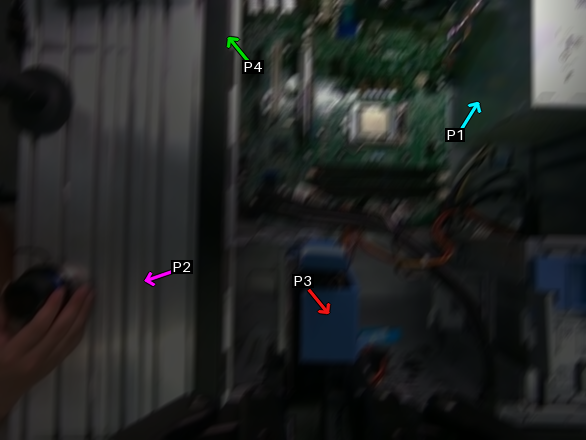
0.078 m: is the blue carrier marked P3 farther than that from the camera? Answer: yep
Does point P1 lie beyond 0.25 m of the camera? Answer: yep
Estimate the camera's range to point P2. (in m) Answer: Depth: 0.436 m.
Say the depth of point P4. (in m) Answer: About 0.271 m from the camera.
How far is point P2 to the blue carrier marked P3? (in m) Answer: Approximately 0.367 m.
